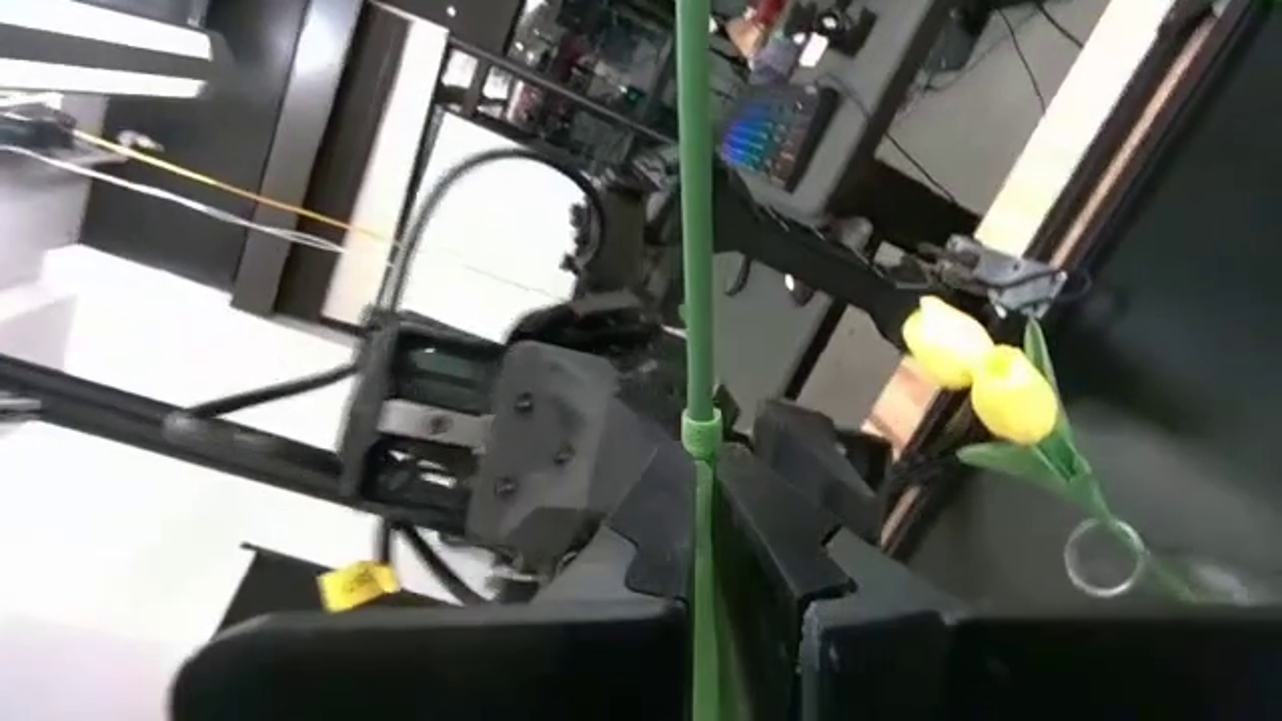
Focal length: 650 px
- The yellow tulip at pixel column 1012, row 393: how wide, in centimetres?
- 4.1cm wide.
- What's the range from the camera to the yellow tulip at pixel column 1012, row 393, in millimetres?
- Somewhere near 280mm.
